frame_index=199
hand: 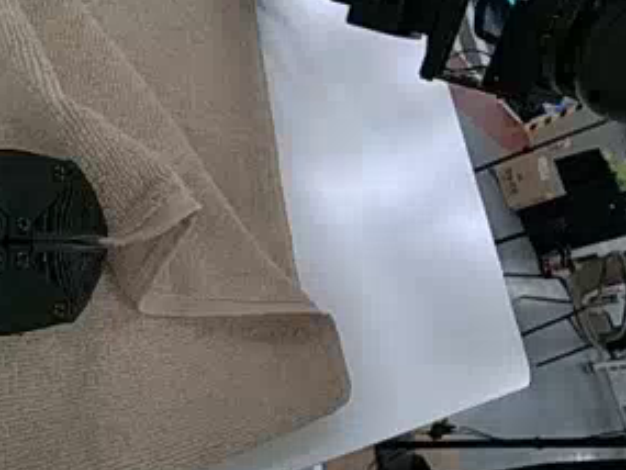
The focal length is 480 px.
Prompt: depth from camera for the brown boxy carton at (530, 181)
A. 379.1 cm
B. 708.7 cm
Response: A.

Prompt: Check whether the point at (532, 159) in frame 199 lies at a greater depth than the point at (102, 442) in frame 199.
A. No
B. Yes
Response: B.

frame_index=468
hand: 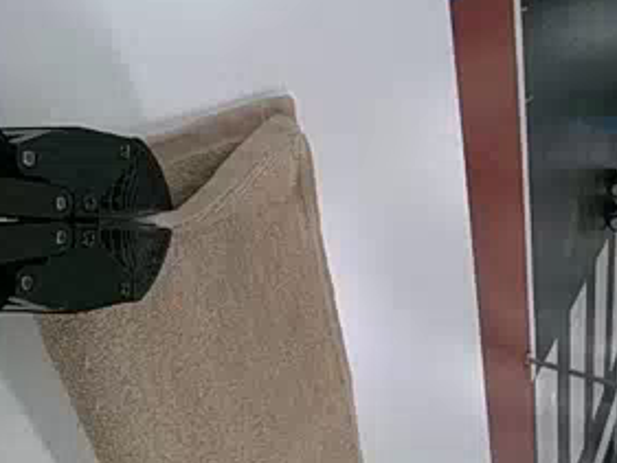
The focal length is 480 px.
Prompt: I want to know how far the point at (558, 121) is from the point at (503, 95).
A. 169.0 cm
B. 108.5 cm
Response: B.

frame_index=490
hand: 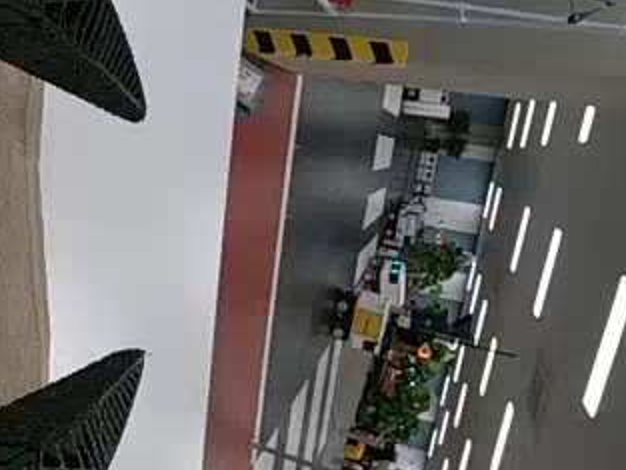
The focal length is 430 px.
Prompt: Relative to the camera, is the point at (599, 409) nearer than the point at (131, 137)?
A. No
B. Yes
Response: A.

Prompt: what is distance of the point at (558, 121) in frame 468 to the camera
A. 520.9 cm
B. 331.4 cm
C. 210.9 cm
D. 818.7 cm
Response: B.

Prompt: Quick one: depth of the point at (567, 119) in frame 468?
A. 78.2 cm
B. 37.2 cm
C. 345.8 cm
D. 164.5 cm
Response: C.

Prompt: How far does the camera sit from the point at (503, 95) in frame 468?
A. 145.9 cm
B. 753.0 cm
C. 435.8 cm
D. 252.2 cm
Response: D.

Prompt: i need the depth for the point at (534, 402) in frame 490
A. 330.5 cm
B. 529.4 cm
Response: B.

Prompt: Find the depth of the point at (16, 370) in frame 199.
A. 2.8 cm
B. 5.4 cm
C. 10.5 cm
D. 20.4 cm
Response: D.

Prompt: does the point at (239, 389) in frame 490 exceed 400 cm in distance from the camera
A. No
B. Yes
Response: A.

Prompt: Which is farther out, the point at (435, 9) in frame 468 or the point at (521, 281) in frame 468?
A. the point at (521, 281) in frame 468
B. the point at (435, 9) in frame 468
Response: A.

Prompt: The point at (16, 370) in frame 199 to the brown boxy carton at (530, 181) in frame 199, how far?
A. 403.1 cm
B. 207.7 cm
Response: A.

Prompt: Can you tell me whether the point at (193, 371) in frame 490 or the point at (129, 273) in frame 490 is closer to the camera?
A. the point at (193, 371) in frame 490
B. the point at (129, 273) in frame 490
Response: B.

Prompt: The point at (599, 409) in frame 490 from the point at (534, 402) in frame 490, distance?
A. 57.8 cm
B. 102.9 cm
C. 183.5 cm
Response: C.

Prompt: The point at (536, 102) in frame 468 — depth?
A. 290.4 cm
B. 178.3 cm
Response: A.

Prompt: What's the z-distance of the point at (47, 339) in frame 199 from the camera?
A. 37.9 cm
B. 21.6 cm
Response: B.

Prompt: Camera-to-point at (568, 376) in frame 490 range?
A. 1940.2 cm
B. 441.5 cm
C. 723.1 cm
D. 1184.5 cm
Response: B.

